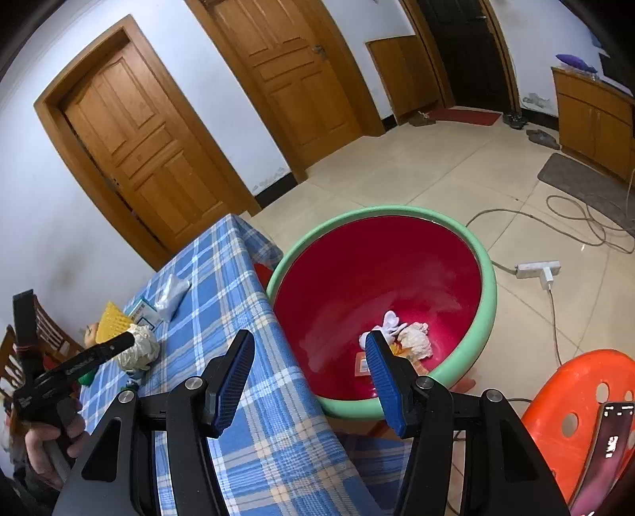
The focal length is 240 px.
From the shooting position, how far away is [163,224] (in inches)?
70.26

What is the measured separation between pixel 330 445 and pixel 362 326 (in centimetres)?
30.9

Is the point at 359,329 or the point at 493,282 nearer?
the point at 493,282

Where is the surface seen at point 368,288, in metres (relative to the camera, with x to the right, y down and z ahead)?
(0.089, 0.027, 0.383)

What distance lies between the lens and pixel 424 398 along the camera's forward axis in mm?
68

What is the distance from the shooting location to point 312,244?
1.043 feet

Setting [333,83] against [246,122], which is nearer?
[246,122]

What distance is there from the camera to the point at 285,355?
19.4cm

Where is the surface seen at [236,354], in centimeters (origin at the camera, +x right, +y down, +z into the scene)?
(-3.1, 3.3, 9.2)

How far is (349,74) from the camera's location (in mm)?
1574

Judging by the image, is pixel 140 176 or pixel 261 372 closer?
pixel 261 372

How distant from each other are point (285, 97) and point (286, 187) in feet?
2.596

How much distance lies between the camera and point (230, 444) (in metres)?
0.152

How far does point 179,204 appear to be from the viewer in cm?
175.8

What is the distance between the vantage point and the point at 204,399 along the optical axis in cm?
6.9

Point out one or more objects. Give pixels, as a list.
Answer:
- orange stool (576, 397)
- phone (607, 433)
- power strip (540, 269)

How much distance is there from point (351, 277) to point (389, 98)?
2.227 m

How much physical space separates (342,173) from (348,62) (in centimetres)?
103.3
